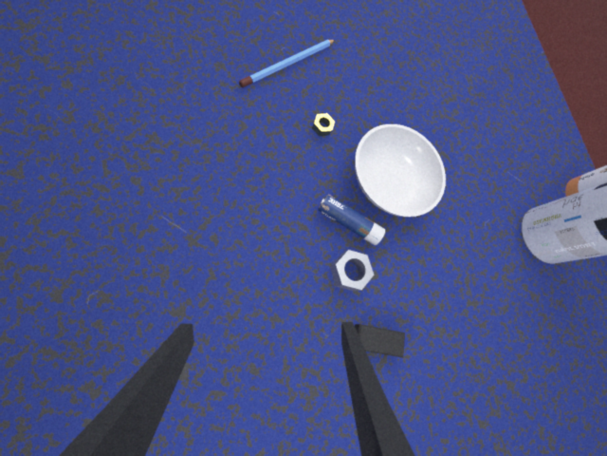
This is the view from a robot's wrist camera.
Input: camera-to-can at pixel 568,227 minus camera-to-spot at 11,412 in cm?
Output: about 9.6cm
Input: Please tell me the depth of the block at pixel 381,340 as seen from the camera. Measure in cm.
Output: about 28.1cm
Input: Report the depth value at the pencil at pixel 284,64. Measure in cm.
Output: about 33.9cm
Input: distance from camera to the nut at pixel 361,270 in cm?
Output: about 29.9cm
